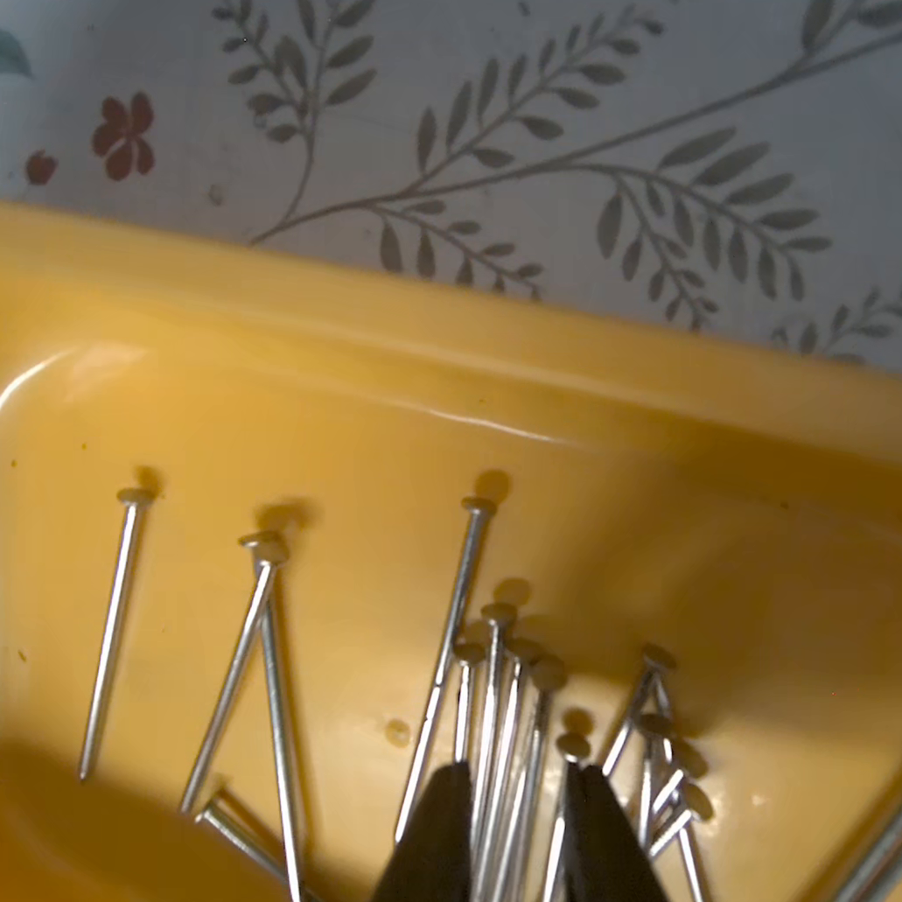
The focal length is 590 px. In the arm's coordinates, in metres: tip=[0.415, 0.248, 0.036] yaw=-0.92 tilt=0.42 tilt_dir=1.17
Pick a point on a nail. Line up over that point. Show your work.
Nail: pixel (482, 509)
Spot straight below the gripper: (553, 724)
Error right in the picture ≈ -0.014 m
Error up in the picture ≈ 0.040 m
Picture right, in the arm's axes = (cos(yaw), sin(yaw)) = (cos(-0.92), sin(-0.92)) = (0.606, -0.796)
Picture up, in the arm's axes = (-sin(yaw), cos(yaw)) = (0.796, 0.606)
Move = error right × picture right + error up × picture up = -0.014 × (0.606, -0.796) + 0.040 × (0.796, 0.606) = (0.023, 0.035) m
Target = tip + move = (0.415, 0.248) + (0.023, 0.035) = (0.438, 0.283) m
Length of the move = √(0.023² + 0.035²) = 0.042 m
Lined up to begin with (within 0.02 m)? 0.042 ≥ 0.02, so no
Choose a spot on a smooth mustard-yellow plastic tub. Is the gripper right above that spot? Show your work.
Smooth mustard-yellow plastic tub: pixel (884, 553)
Spot straight below the gripper: (553, 724)
Error right in the picture ≈ 0.056 m
Error up in the picture ≈ 0.035 m
Picture right, in the arm's axes = (cos(yaw), sin(yaw)) = (cos(-0.92), sin(-0.92)) = (0.606, -0.796)
Picture up, in the arm's axes = (-sin(yaw), cos(yaw)) = (0.796, 0.606)
Move = error right × picture right + error up × picture up = 0.056 × (0.606, -0.796) + 0.035 × (0.796, 0.606) = (0.062, -0.023) m
Target = tip + move = (0.415, 0.248) + (0.062, -0.023) = (0.477, 0.225) m
Length of the move = √(0.062² + (-0.023)²) = 0.066 m
Lined up (within 0.02 m)? 0.066 ≥ 0.02, so no
